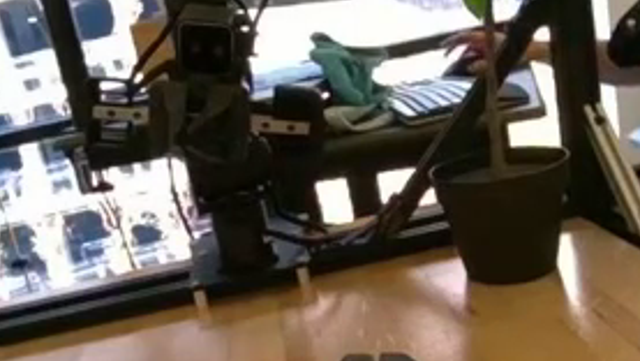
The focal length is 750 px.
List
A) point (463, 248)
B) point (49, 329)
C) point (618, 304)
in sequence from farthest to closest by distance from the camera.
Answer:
point (49, 329) → point (463, 248) → point (618, 304)

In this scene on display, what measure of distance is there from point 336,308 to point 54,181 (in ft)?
9.58

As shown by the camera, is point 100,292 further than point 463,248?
Yes

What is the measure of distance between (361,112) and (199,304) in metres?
0.57

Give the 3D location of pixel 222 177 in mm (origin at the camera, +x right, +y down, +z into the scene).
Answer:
(-96, -2, 741)

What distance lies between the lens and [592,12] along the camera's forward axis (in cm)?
73.5

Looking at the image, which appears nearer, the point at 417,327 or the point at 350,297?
the point at 417,327

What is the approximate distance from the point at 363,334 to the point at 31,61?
3026mm

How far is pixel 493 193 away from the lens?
634 millimetres

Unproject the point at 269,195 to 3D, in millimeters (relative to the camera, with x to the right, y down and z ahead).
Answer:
(-56, 18, 831)

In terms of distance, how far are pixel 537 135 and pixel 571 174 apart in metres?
0.06

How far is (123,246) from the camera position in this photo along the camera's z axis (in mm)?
3374

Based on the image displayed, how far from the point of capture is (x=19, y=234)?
131.24 inches

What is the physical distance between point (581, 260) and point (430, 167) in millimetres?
166

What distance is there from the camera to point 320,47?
1.25 meters

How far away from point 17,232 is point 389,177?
8.598 feet

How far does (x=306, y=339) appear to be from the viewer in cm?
61.7

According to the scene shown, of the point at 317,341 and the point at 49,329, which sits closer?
the point at 317,341

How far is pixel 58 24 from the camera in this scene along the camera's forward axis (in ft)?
4.10

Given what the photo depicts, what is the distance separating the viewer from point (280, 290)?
29.39 inches

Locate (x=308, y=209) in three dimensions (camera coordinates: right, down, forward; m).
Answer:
(-0.015, 0.038, 0.931)

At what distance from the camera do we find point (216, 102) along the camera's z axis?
58.8 centimetres

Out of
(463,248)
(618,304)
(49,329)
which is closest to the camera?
(618,304)
